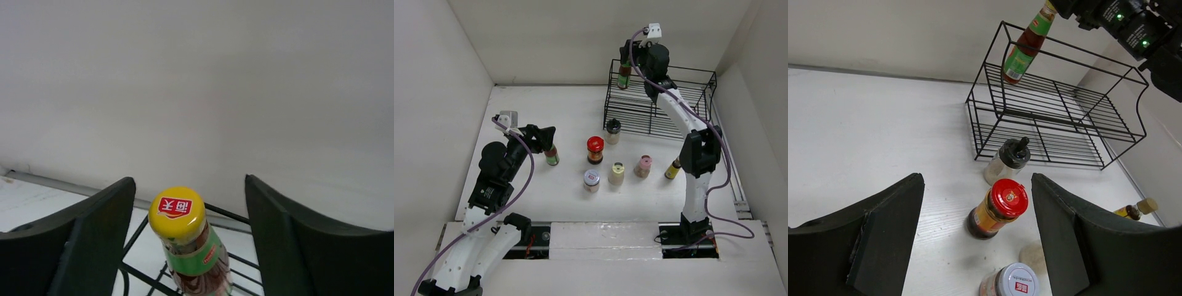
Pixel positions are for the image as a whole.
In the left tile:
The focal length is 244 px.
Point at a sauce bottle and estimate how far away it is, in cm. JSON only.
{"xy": [185, 246], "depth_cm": 14.5}
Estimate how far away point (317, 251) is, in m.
0.059
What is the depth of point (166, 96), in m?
0.318
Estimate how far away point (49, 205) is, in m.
0.571
